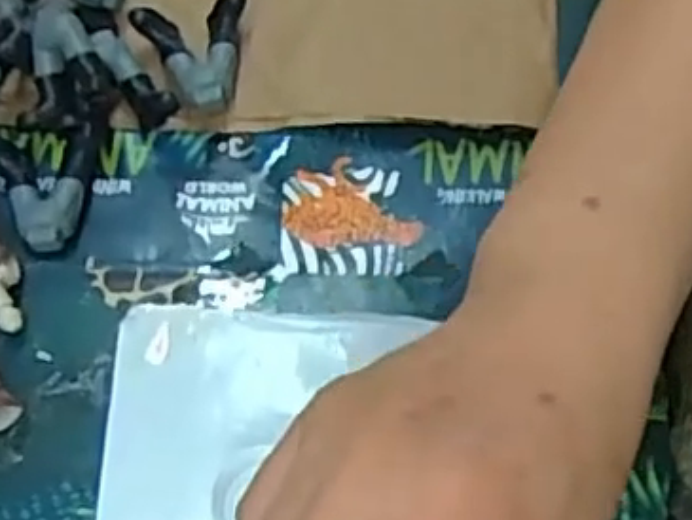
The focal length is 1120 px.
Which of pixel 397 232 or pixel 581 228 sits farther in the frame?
pixel 397 232

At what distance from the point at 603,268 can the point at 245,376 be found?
122mm

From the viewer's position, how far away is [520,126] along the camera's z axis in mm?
370

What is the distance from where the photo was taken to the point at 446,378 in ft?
0.85

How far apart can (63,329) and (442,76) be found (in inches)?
5.88

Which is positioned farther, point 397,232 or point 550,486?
point 397,232

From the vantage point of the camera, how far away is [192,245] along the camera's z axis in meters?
0.36

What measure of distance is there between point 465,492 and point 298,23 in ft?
0.68

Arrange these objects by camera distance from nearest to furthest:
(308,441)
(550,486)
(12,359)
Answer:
(550,486), (308,441), (12,359)

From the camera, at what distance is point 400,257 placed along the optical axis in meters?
0.36

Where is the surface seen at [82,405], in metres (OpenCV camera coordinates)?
(-0.081, 0.044, 0.341)

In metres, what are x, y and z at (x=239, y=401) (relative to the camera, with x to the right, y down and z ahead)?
(-0.032, 0.043, 0.339)

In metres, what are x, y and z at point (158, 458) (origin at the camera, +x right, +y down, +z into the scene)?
(-0.056, 0.059, 0.333)

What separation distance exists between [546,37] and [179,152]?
0.435ft

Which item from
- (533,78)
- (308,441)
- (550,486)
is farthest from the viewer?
(533,78)

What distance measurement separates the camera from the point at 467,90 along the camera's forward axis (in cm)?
37.4

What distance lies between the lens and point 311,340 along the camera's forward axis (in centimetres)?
34.5

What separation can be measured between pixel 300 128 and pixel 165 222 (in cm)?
5.5

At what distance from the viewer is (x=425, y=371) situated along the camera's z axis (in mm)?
262

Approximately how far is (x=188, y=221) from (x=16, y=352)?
0.07 meters

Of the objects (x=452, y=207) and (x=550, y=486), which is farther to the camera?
(x=452, y=207)

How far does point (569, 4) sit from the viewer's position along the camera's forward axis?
1.299 ft

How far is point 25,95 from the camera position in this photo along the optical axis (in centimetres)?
38.3
